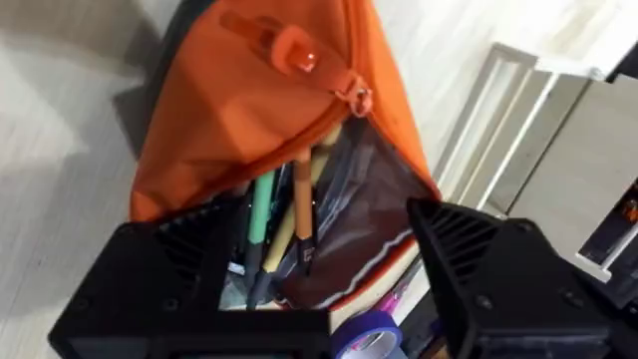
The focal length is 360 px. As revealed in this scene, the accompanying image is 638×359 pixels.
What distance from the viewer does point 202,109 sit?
0.601 feet

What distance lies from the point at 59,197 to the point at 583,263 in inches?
18.05

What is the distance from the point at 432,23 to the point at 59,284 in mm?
301

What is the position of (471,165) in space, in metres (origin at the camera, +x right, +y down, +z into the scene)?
(0.153, -0.010, 0.378)

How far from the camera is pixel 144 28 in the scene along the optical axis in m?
0.172

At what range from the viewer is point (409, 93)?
0.953ft

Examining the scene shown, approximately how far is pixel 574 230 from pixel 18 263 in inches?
18.27

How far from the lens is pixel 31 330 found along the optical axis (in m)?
0.231

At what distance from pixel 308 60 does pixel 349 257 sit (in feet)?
0.398

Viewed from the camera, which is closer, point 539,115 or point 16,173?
point 16,173

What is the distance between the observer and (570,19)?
0.351 metres

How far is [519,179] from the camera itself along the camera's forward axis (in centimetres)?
40.8

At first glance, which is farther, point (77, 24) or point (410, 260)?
point (410, 260)

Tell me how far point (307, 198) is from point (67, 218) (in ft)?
0.441

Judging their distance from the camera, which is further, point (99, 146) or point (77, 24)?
point (99, 146)

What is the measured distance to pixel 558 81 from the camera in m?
0.363

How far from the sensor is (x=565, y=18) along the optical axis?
34.6 centimetres

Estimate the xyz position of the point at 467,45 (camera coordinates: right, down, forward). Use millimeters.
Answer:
(116, -105, 295)

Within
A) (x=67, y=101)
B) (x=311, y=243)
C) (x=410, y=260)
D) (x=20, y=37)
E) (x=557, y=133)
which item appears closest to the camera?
(x=20, y=37)

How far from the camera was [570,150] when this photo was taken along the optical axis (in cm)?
36.6

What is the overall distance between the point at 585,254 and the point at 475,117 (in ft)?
0.658

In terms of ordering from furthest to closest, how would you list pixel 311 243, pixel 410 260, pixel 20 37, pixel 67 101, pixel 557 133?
1. pixel 410 260
2. pixel 557 133
3. pixel 311 243
4. pixel 67 101
5. pixel 20 37

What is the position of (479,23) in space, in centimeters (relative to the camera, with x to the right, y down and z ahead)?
(12.3, -11.9, 28.8)
